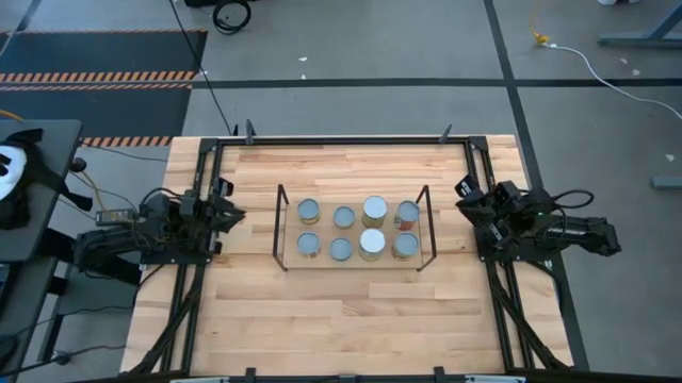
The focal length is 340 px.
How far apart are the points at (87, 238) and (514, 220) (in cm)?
105.4
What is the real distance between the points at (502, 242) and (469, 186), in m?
0.159
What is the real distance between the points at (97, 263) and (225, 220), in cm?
42.0
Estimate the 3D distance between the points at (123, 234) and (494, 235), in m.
0.898
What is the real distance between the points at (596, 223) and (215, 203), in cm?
93.6
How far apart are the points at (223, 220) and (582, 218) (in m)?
0.886
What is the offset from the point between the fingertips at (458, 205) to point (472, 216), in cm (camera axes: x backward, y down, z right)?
-1.2, 2.4, 3.5
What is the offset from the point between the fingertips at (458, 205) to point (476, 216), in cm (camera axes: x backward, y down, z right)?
-1.8, 2.5, 4.7
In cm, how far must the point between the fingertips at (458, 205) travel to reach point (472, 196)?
5.7
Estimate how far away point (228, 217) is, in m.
0.780
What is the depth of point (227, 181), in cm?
84.1
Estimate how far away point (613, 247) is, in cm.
87.4
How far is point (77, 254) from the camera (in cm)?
87.2
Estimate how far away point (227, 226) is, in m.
0.807
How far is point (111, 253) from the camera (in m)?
0.902
